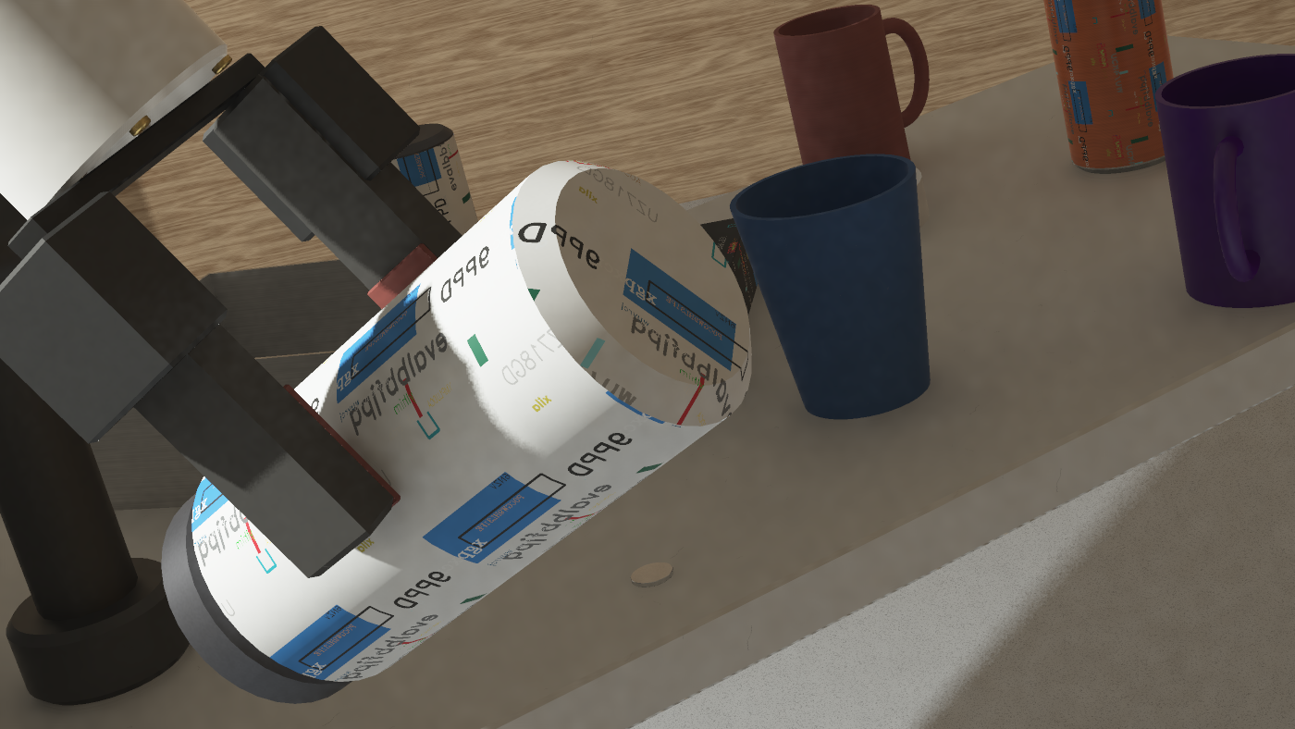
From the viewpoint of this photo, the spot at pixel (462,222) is 117 cm away.
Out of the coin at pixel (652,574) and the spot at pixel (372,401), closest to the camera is the spot at pixel (372,401).
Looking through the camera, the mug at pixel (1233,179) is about 96 cm away.
